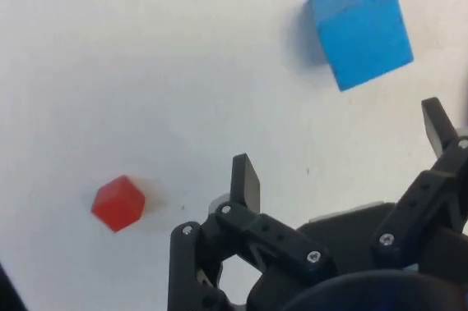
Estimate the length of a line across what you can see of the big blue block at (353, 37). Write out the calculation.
Physical size ≈ 4.9 cm
Edge pixels: (322, 46), (404, 23)
Size in the image = √((404 − 322)² + (46 − 23)²) = 85 px
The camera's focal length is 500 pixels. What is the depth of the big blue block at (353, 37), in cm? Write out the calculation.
Distance from the camera = focal length × physical size ÷ size in the image = 500 × 4.9 ÷ 85 = 28.8 cm
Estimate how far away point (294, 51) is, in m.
0.362
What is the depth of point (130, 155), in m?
0.408
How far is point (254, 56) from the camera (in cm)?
36.3
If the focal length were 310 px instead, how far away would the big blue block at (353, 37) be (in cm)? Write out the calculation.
Distance from the camera = focal length × physical size ÷ size in the image = 310 × 4.9 ÷ 85 = 17.9 cm
